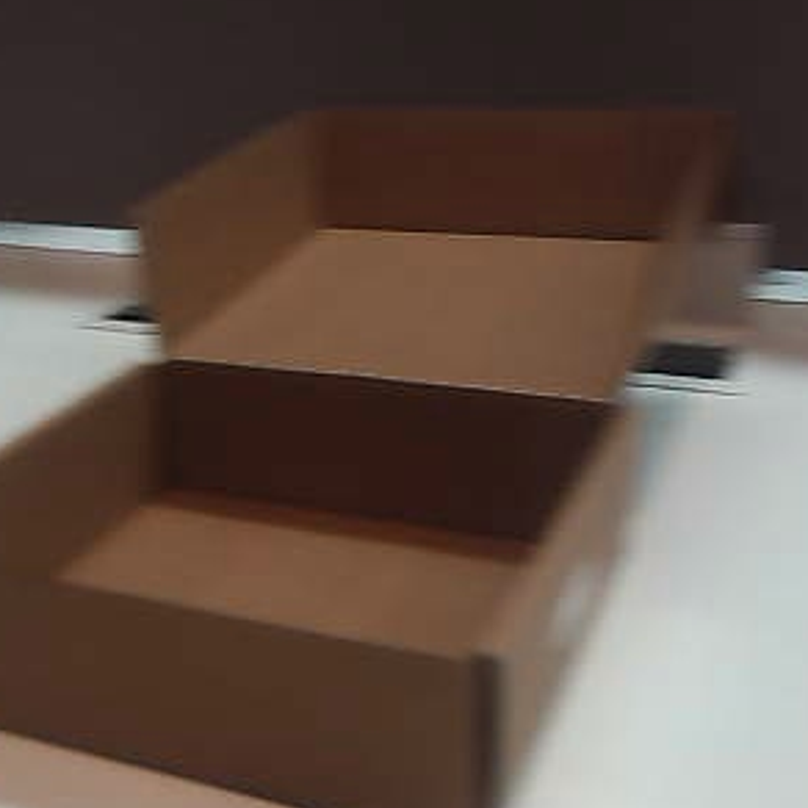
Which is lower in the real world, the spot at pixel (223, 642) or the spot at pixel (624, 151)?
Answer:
The spot at pixel (223, 642)
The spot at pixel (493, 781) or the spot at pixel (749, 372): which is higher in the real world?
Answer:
The spot at pixel (493, 781)
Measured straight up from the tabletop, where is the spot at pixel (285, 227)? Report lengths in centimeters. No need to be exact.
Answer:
8 centimeters
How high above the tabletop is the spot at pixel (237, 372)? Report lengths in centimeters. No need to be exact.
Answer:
6 centimeters
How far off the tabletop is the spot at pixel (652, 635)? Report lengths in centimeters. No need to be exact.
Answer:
0 centimeters
